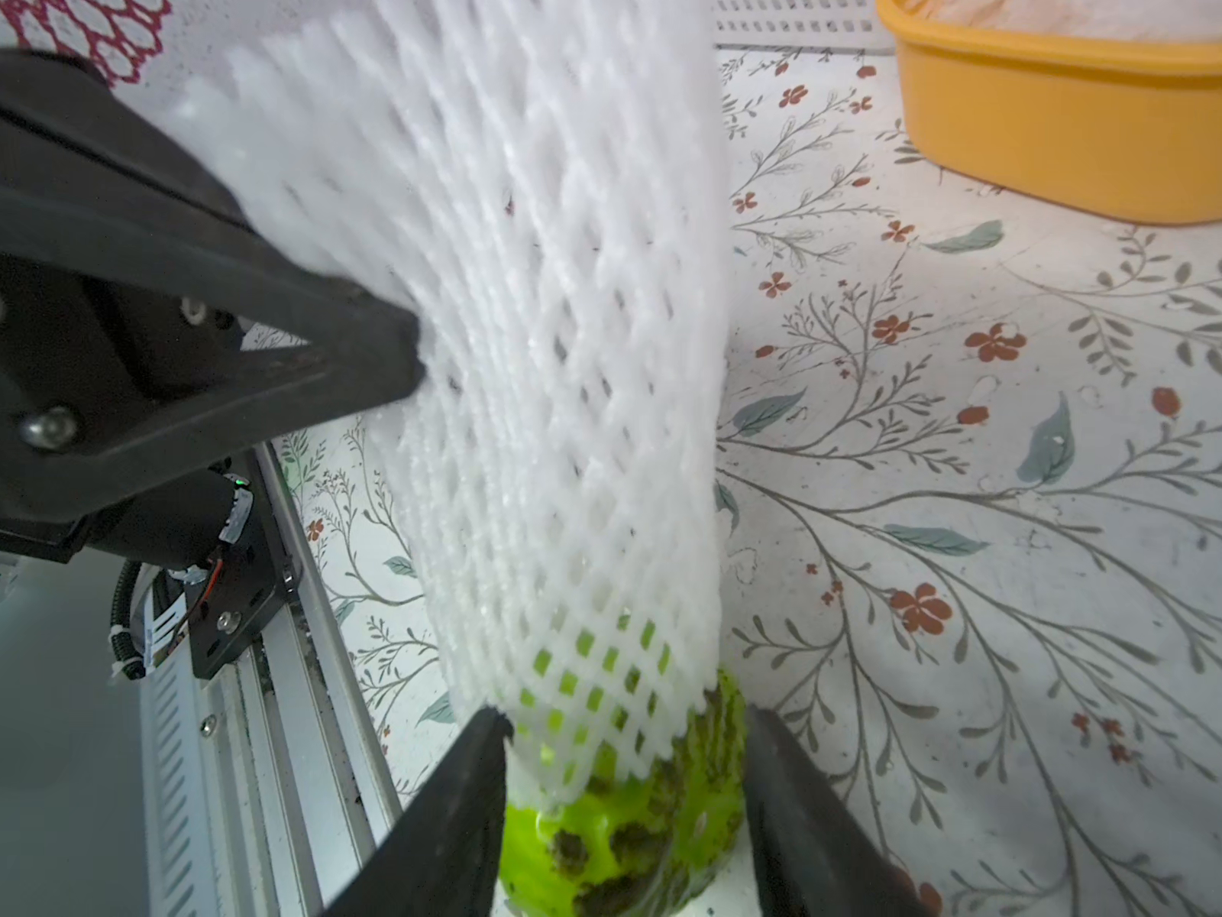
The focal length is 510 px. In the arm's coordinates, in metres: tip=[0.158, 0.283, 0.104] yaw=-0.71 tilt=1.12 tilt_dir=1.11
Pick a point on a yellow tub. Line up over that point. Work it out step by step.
Yellow tub: at (1116, 128)
Where the gripper would land: (628, 741)
Offset right in the image ≈ 0.147 m
Offset up in the image ≈ 0.156 m
Image right, in the arm's axes = (cos(yaw), sin(yaw)) = (cos(-0.71), sin(-0.71)) = (0.758, -0.652)
Image up, in the arm's axes = (-sin(yaw), cos(yaw)) = (0.652, 0.758)
Move = offset right × image right + offset up × image up = 0.147 × (0.758, -0.652) + 0.156 × (0.652, 0.758) = (0.213, 0.022) m
New position = tip + move = (0.158, 0.283) + (0.213, 0.022) = (0.371, 0.305) m
Distance to move = √(0.213² + 0.022²) = 0.214 m
Lined up to begin with (within 0.02 m)? 0.214 ≥ 0.02, so no
